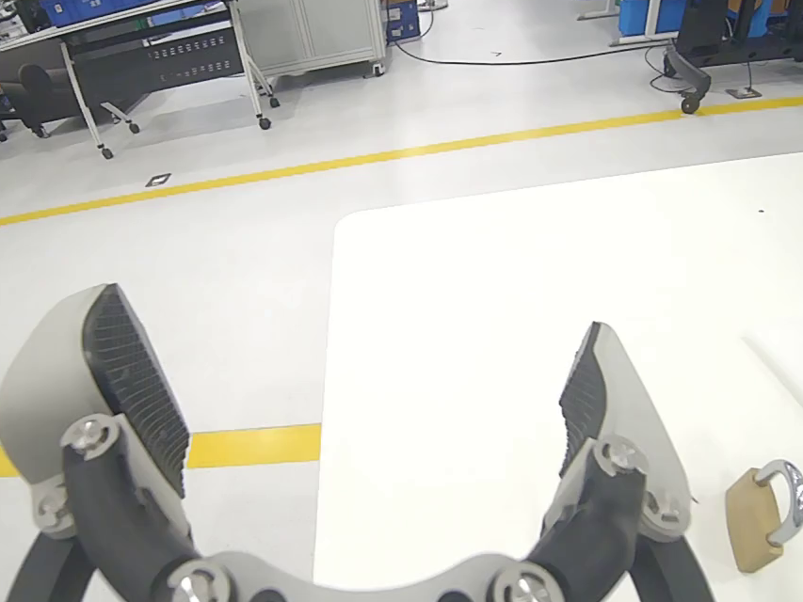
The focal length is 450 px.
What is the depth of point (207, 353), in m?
1.47
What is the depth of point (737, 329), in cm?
32.3
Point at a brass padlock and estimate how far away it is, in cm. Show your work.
Pixel: (759, 534)
Edge pixels: (755, 470), (780, 555)
Size in the image = √((780 − 755)² + (555 − 470)²) = 89 px
Physical size ≈ 4.1 cm
Distance from the camera = focal length × physical size ÷ size in the image = 450 × 4.1 ÷ 89 = 20.7 cm
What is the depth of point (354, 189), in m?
2.02
